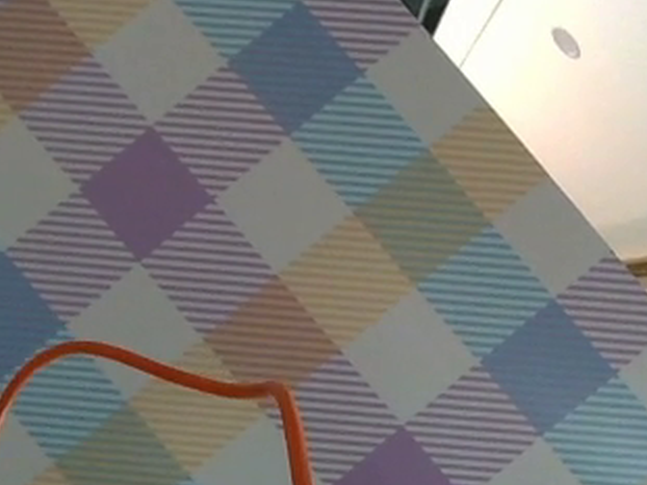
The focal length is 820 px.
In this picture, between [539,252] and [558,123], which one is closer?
[539,252]

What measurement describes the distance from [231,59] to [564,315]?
0.377 metres

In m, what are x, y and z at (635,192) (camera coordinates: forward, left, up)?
(2.674, -1.011, 0.160)

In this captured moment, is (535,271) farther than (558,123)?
No

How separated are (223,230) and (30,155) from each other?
0.620 ft

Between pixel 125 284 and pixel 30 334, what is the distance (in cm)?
9.8

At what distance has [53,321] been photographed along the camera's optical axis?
0.728 meters

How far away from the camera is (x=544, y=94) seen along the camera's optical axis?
2.798 meters

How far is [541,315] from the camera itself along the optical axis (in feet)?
2.402

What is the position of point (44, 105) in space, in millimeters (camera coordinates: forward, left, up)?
(740, 253, 124)

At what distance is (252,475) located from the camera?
28.45 inches

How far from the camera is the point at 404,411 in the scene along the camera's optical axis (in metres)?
0.727

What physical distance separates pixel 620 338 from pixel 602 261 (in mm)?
71

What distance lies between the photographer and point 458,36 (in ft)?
10.630

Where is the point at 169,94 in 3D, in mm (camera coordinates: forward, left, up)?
(742, 139, 133)

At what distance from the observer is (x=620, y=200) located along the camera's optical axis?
2.806m

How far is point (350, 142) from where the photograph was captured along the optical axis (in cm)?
74.1

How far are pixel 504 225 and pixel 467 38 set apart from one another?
2623 millimetres

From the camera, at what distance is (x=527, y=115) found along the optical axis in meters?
3.014

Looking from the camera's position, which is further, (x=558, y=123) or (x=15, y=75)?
(x=558, y=123)

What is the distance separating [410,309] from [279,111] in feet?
0.699
